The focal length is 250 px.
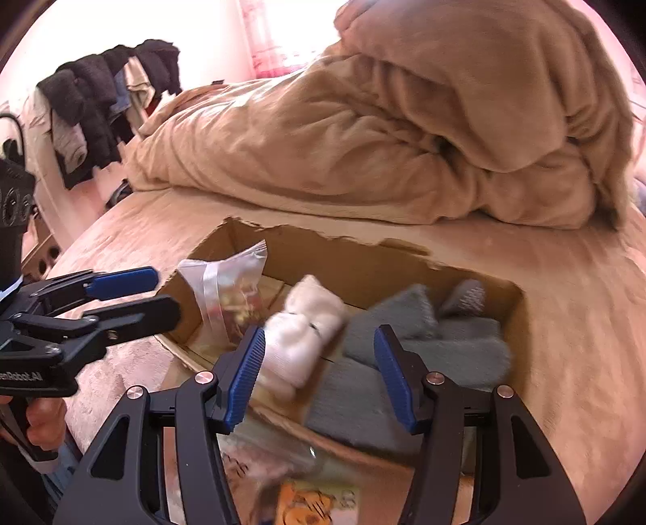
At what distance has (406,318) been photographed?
0.136 m

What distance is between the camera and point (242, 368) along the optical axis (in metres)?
0.084

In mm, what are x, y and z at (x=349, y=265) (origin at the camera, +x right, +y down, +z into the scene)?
(23, 0, 187)

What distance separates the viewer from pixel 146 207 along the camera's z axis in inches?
19.23

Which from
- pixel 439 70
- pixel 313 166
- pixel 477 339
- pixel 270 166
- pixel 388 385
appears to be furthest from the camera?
pixel 270 166

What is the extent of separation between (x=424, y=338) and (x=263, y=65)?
3.113 m

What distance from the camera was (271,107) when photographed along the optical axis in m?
0.288

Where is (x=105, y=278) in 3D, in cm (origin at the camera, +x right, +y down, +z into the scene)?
(-15.2, 1.0, 12.9)

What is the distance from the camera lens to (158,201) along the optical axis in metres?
0.501

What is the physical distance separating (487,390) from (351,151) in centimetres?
28.4

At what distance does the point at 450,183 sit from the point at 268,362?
284mm

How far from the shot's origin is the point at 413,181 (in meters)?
0.289

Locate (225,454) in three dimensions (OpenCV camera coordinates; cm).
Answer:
(-5.5, 11.1, 10.7)

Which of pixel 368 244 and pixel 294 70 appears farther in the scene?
pixel 294 70

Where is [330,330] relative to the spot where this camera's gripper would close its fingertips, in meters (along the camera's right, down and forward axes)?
(0.007, 0.011, 0.048)

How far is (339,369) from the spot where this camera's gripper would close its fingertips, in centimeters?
3.3

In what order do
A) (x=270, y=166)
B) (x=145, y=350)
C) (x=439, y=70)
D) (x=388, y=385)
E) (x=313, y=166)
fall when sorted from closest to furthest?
1. (x=388, y=385)
2. (x=439, y=70)
3. (x=145, y=350)
4. (x=313, y=166)
5. (x=270, y=166)

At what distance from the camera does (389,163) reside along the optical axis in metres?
0.286

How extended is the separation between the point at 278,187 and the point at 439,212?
22.4cm

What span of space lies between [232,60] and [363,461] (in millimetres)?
3077

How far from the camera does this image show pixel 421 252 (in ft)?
0.506

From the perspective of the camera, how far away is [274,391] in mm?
149

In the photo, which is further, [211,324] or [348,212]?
[348,212]

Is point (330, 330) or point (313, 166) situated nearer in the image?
point (330, 330)

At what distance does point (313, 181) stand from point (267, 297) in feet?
0.571

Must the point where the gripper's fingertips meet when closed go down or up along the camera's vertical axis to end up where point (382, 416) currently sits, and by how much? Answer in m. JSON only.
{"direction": "down", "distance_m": 0.044}

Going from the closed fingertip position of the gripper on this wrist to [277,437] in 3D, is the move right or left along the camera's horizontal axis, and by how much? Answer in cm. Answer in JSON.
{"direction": "left", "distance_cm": 2.6}
